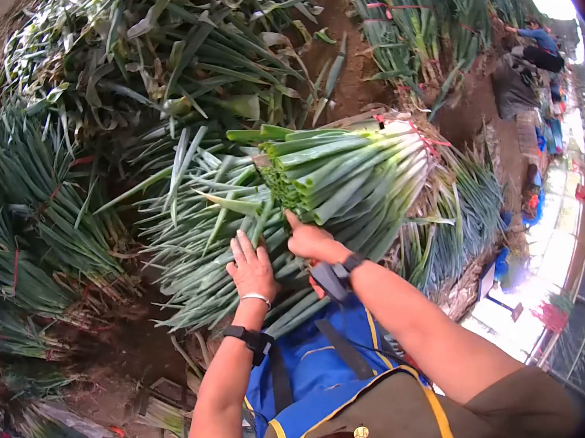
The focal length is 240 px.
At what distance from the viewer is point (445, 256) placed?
137.3 centimetres

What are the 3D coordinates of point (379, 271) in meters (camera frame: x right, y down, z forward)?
(0.135, 0.081, 0.348)

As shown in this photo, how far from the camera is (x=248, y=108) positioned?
780 millimetres

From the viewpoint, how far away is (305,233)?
0.475m

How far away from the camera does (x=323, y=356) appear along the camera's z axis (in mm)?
414

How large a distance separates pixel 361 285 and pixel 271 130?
45.0 centimetres

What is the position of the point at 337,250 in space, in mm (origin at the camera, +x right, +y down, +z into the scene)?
(79, 56, 418)

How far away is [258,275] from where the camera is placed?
0.467m

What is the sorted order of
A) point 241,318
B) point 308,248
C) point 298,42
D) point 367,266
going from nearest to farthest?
point 367,266, point 241,318, point 308,248, point 298,42

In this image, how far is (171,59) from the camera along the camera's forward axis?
575 millimetres

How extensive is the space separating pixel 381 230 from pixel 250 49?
75.2cm

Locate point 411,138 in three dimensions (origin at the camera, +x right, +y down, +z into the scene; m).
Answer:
(0.385, -0.253, 0.675)

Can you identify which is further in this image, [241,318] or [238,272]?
[238,272]

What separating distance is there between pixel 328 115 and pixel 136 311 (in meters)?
1.148

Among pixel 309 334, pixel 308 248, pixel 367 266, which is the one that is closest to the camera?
pixel 367 266

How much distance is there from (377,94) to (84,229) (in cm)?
135.7

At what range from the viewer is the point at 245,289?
0.458 metres

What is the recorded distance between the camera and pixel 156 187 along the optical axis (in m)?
0.808

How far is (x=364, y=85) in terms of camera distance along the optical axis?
98.6 centimetres

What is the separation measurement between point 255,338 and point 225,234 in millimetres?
252

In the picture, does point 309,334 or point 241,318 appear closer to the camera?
point 241,318

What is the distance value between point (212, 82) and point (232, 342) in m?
0.751
